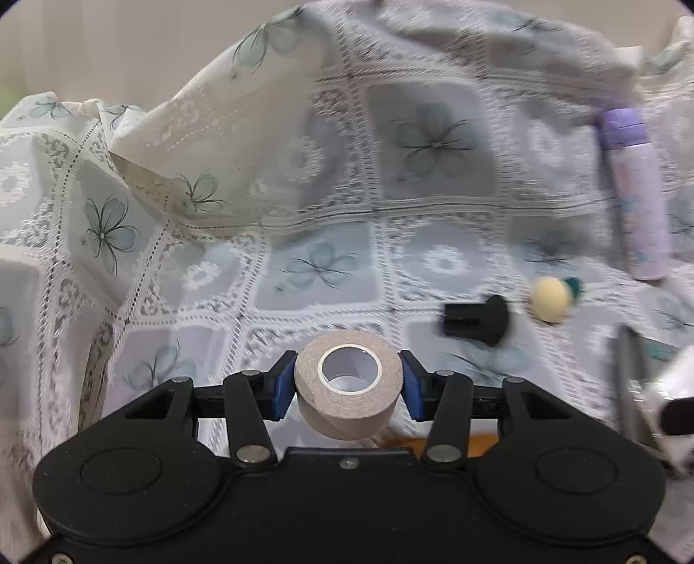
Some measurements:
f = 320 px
<question>How far from the camera would you say the black puff at x=477, y=319 is? No need to be exact. Reply in plain English.</question>
<answer>Roughly 22 cm from the viewpoint.</answer>
<question>How far from the camera would you say the yellow puff at x=551, y=300 is? No need to be exact. Reply in plain English.</question>
<answer>Roughly 22 cm from the viewpoint.</answer>
<question>How far from the camera would you say the surface at x=226, y=266 is? No need to be exact. Reply in plain English.</question>
<answer>Roughly 32 cm from the viewpoint.</answer>
